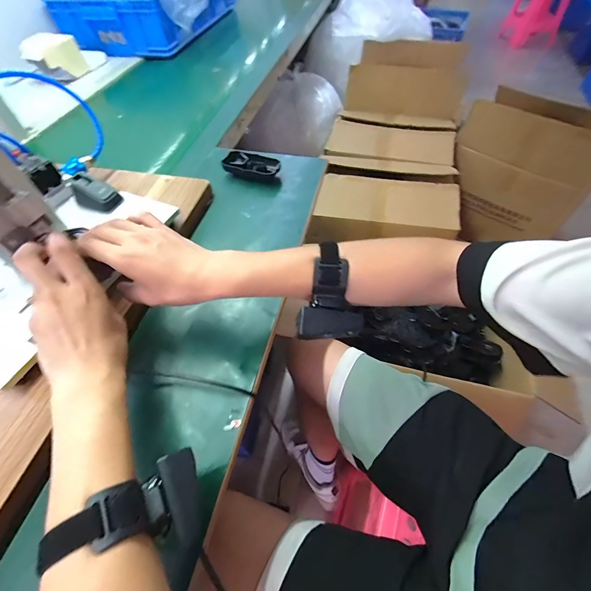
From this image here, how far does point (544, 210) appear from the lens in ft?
4.341

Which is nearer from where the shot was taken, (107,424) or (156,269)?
(107,424)

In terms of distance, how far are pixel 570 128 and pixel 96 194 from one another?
148.2 centimetres

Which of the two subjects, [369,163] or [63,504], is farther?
[369,163]

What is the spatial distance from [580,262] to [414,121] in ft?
4.656

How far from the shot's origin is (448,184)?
41.98 inches

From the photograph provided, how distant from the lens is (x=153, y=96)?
45.49 inches

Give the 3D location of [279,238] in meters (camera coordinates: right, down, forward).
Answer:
(-0.027, -0.096, 0.513)

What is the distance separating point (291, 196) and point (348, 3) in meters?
1.680

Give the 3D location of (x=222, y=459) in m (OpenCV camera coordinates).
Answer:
(-0.076, 0.171, 0.322)

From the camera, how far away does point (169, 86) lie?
3.686 feet

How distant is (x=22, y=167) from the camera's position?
0.449 metres

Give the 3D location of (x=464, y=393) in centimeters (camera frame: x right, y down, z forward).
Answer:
(38.4, 22.2, 69.6)

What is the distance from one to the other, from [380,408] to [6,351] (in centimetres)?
49.7

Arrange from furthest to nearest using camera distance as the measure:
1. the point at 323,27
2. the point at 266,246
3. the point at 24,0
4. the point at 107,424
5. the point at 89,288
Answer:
the point at 323,27, the point at 24,0, the point at 266,246, the point at 89,288, the point at 107,424

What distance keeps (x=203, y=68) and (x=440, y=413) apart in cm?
130.2

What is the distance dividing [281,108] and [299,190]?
90.6cm

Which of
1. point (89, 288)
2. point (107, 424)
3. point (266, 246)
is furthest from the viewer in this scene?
point (266, 246)

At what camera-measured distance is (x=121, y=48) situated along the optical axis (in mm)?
1018

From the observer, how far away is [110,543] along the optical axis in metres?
0.199

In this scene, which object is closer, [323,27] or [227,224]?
[227,224]

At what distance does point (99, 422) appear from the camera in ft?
0.807

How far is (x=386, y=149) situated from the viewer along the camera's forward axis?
1354 mm
